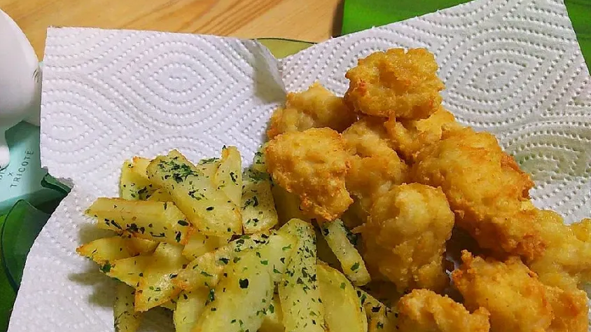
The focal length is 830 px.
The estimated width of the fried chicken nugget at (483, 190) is 29mm.
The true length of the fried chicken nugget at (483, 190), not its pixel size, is 57mm.
